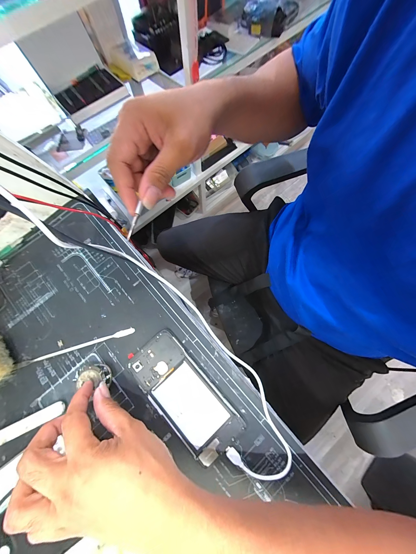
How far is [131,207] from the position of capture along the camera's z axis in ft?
0.657

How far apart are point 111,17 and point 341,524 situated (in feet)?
3.430

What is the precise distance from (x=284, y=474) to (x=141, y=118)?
0.403 m

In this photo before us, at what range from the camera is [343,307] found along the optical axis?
274mm

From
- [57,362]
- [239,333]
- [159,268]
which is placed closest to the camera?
[57,362]

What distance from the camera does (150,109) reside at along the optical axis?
0.178 meters

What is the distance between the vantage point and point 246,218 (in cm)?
52.2

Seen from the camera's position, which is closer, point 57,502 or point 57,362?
point 57,502

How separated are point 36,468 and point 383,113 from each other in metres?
0.406

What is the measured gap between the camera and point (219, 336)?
1012 mm

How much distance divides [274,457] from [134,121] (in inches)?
15.29

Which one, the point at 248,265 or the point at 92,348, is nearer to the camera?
the point at 92,348

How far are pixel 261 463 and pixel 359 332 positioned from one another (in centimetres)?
20.3

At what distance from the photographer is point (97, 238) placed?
1.038ft

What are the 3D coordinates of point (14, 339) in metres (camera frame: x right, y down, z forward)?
(-0.264, 0.085, 0.280)

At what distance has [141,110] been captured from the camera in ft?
0.576

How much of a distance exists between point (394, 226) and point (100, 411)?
1.096ft

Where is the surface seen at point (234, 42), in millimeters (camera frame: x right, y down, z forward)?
(85, -756, 661)

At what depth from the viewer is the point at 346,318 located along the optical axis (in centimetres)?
27.6

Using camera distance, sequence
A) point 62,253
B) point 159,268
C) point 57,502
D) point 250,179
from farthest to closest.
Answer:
point 159,268 > point 250,179 > point 62,253 > point 57,502

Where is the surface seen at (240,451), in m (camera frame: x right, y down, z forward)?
(0.039, 0.213, 0.251)

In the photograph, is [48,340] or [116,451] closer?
[116,451]

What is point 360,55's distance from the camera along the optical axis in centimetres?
17.1
